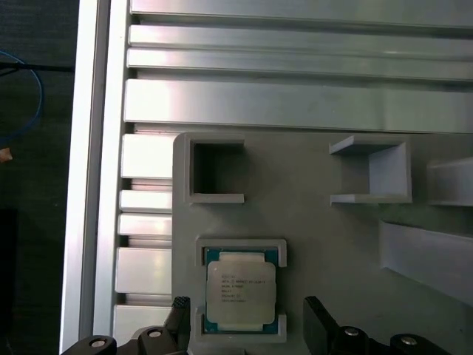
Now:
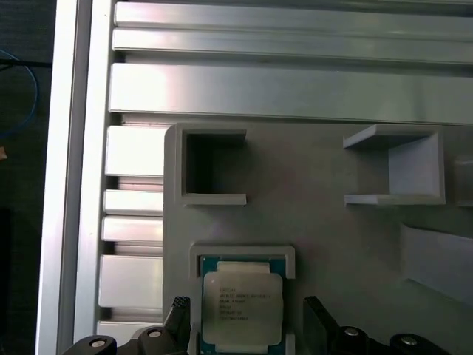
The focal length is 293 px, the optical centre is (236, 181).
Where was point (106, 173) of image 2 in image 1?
[122, 176]
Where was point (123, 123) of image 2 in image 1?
[135, 131]
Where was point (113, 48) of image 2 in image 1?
[127, 66]
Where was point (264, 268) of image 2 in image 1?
[259, 258]
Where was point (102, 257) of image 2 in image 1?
[118, 249]
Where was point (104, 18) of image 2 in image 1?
[120, 39]
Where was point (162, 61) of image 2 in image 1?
[170, 77]
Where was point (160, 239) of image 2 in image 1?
[169, 233]
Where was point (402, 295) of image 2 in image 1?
[380, 282]
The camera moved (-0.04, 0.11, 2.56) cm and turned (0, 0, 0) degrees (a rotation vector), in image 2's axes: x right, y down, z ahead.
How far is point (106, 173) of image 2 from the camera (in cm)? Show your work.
Match in image 1: (122, 176)
Lens distortion: small
With the camera's turn undone = (122, 176) rotated by (0, 0, 0) degrees = (122, 176)
Disparity in x = 122 − 106 = 16 px
Pixels from centre = 122 − 236 = -114 px
Depth = (focal length × move right − pixels from centre × move ahead) ÷ disparity = (293 × (-0.04) − (-114) × 2.56) ÷ 16 = (-11.72 − (-291.84)) ÷ 16 = 280.12 ÷ 16 = 17.5 cm
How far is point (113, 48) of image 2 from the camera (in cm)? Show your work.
Match in image 1: (127, 66)
Lens distortion: small
With the camera's turn undone = (127, 66) rotated by (0, 0, 0) degrees = (127, 66)
Disparity in y = 66 − 48 = 18 px
Pixels from centre = 66 − 181 = -115 px
Depth = (focal length × move down − pixels from centre × move ahead) ÷ disparity = (293 × 0.11 − (-115) × 2.56) ÷ 18 = (32.23 − (-294.4)) ÷ 18 = 326.63 ÷ 18 = 18.1 cm
